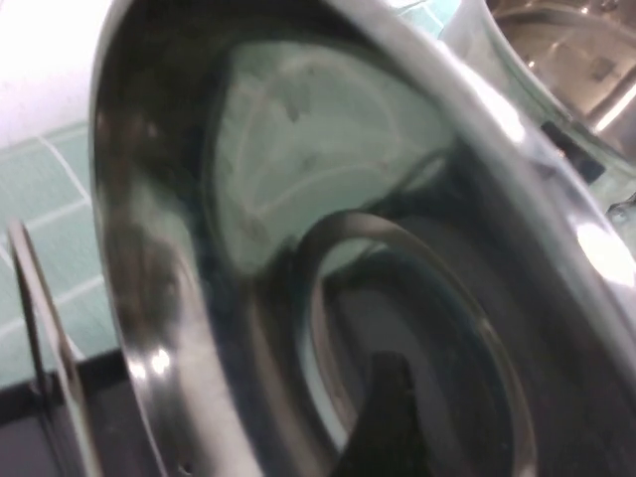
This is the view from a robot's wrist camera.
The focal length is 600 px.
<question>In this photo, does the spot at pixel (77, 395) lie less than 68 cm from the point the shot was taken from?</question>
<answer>Yes</answer>
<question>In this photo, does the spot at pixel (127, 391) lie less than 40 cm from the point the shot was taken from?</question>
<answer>Yes</answer>
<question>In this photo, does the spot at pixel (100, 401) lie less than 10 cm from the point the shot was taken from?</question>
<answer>No</answer>
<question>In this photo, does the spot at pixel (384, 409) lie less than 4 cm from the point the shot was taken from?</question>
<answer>No</answer>
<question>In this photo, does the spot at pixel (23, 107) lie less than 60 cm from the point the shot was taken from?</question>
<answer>Yes</answer>
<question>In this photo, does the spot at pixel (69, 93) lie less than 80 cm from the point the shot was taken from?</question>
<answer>Yes</answer>
